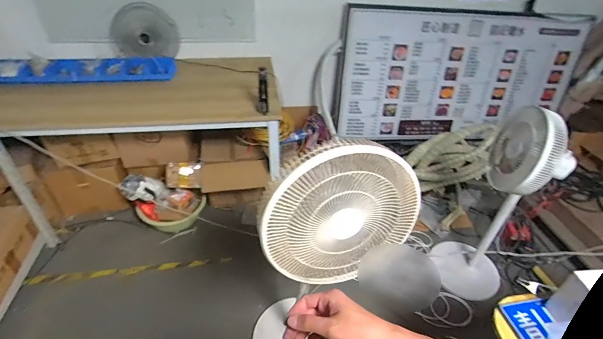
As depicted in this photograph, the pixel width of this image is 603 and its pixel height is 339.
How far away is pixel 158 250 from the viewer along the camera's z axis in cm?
210.1

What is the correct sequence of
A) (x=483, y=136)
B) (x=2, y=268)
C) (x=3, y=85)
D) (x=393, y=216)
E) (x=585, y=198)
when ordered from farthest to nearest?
(x=483, y=136), (x=585, y=198), (x=3, y=85), (x=2, y=268), (x=393, y=216)

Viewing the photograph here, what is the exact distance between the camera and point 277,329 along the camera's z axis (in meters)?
1.507

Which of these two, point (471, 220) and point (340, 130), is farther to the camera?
point (340, 130)

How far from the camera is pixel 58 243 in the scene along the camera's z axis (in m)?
1.853

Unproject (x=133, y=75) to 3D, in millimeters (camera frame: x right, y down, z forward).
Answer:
(-941, -527, 1899)

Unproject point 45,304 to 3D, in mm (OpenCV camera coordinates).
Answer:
(-1184, 625, 1565)

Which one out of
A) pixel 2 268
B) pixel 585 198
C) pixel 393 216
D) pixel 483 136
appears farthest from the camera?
pixel 483 136

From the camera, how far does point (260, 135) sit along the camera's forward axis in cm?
217.9

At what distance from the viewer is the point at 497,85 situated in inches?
95.37

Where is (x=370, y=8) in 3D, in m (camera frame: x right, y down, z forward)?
(0.434, -1.018, 2.137)

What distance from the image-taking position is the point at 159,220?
75.03 inches

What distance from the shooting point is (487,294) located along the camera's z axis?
5.676ft

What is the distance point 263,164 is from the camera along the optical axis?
1994mm

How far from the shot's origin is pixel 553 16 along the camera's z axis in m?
2.241

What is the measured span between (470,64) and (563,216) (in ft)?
3.685

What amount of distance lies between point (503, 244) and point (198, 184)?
70.50 inches

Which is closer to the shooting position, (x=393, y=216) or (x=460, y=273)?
(x=393, y=216)

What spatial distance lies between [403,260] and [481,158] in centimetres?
105.5

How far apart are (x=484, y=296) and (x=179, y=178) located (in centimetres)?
171.5

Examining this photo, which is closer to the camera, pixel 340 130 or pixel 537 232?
pixel 537 232

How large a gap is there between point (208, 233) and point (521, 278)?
1720mm

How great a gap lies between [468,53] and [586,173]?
106.5cm
